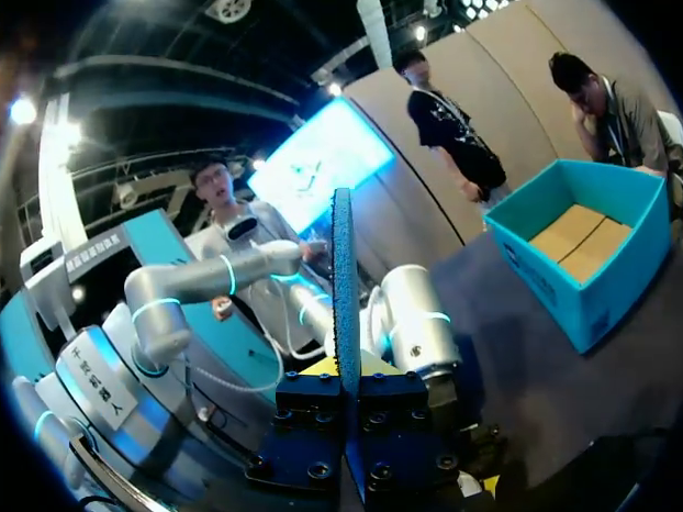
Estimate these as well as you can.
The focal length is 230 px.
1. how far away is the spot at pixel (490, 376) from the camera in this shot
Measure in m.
0.29 meters
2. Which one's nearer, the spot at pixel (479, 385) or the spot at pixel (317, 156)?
the spot at pixel (479, 385)
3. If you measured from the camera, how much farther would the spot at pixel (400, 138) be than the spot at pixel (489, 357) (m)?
1.28 meters
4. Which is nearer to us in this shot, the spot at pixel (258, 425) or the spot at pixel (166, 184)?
the spot at pixel (258, 425)
